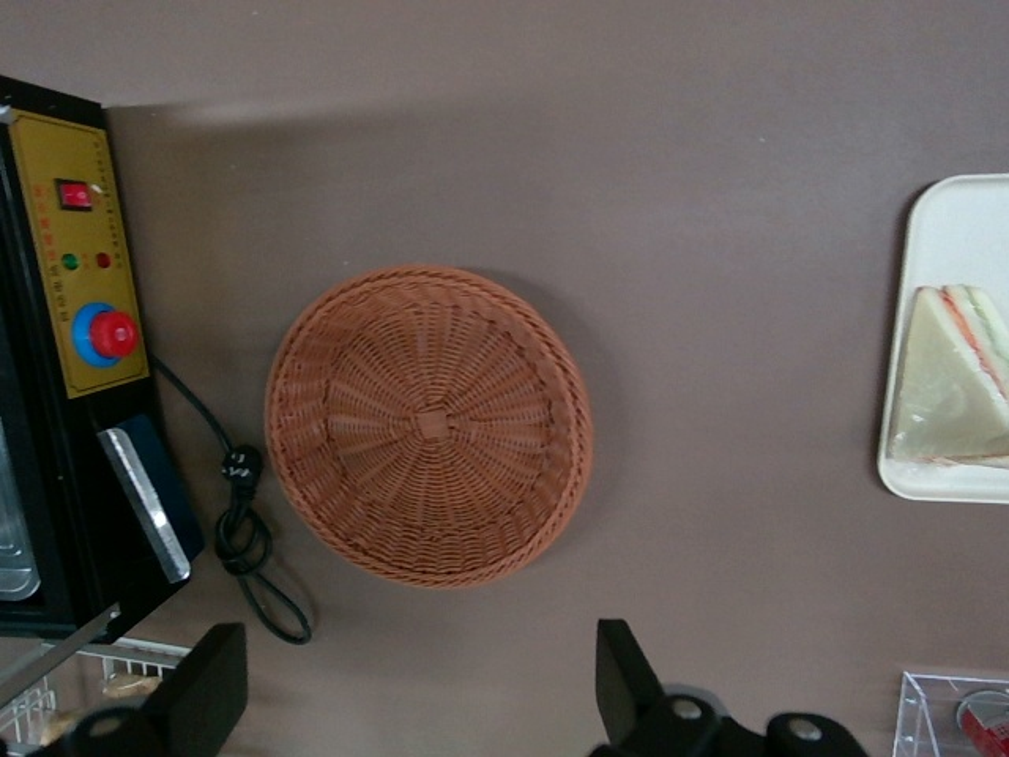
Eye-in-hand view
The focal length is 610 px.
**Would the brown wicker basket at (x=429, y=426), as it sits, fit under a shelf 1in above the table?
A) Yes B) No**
B)

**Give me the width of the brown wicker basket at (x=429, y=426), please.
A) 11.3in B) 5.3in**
A)

